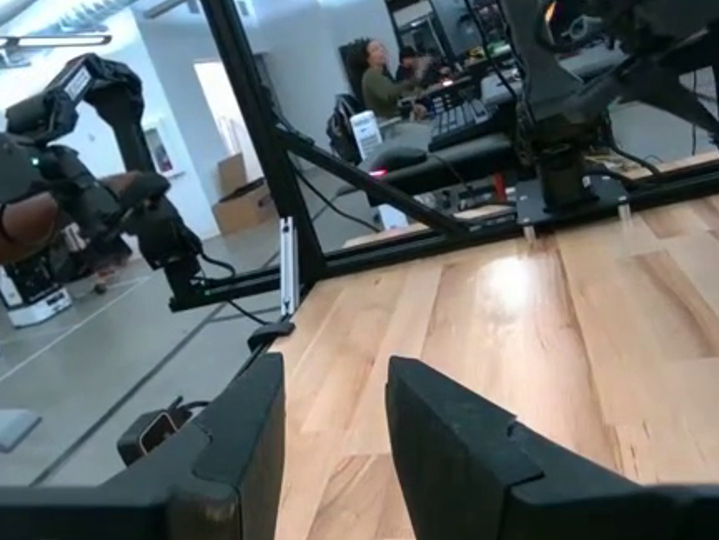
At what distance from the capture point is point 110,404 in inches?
106.33

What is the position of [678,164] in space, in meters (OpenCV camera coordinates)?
(0.419, -0.140, 0.776)

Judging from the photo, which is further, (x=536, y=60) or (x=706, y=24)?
(x=536, y=60)

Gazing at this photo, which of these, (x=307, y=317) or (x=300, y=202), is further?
(x=300, y=202)

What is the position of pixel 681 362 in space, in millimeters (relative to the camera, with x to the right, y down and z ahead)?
(224, 65, 407)

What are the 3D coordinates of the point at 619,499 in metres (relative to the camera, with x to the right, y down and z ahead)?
(0.021, 0.019, 0.047)

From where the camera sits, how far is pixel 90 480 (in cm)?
207.3

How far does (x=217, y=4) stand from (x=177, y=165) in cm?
482.1

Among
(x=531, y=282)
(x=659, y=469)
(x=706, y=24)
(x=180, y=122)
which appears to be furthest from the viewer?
(x=180, y=122)

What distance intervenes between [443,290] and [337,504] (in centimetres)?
33.5

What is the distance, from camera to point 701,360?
0.404 meters

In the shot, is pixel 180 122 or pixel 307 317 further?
pixel 180 122

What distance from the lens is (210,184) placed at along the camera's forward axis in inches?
212.33

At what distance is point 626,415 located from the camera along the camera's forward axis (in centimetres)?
37.2

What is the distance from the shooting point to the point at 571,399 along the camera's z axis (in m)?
0.403

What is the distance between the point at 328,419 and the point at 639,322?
0.880 ft

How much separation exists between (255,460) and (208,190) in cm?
559.5

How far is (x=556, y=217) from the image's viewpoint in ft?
2.329

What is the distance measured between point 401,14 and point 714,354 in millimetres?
4533

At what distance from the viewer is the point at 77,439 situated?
8.000ft

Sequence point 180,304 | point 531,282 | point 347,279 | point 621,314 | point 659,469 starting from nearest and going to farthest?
1. point 659,469
2. point 621,314
3. point 531,282
4. point 347,279
5. point 180,304

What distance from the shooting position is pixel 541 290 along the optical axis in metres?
0.576

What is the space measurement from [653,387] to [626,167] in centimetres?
49.6
